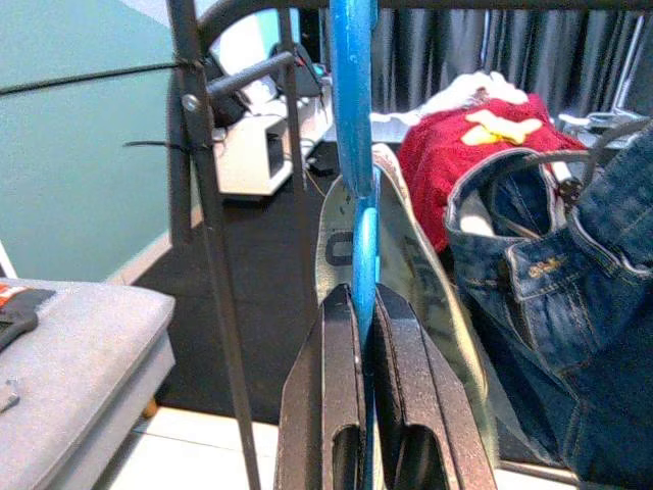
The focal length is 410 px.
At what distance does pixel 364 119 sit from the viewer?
0.274 ft

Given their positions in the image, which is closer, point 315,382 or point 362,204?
point 315,382

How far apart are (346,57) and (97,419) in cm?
83.5

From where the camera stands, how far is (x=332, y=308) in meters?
0.087

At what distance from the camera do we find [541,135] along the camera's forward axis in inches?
50.21

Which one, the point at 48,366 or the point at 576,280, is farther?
the point at 48,366

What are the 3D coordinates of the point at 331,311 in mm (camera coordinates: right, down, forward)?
(1, 17, 85)

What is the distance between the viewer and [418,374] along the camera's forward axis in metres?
0.072

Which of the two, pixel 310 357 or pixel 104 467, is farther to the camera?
pixel 104 467

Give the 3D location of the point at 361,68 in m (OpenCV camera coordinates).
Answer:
(0.007, -0.032, 0.080)

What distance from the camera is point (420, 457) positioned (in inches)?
2.56

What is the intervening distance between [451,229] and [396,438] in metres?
0.209

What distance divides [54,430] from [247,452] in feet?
1.150

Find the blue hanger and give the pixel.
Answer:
[353, 121]

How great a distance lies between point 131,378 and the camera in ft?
2.686

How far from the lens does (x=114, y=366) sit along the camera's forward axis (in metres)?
0.749

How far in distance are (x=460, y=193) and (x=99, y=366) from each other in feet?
2.419

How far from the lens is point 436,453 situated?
6.4 cm
